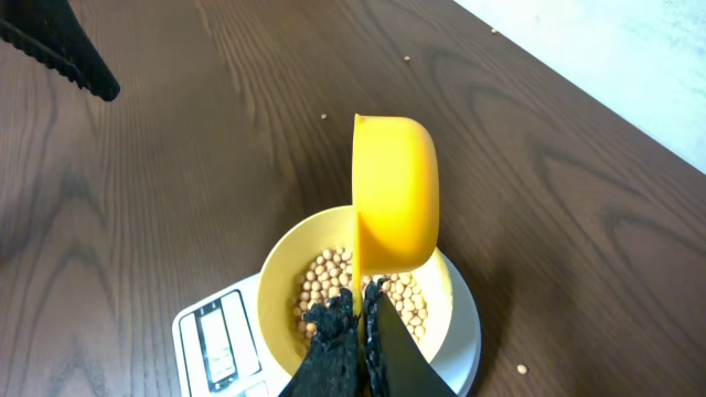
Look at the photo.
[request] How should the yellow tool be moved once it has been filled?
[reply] Keep it level and move it slowly so nothing spills.
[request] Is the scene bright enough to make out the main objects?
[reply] Yes, it's well lit
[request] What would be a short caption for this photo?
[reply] Gripper scooping from a bowl
[request] So which is further, the scoop seen at <394, 199> or the spot at pixel <435, 311>?
[reply] The spot at pixel <435, 311>
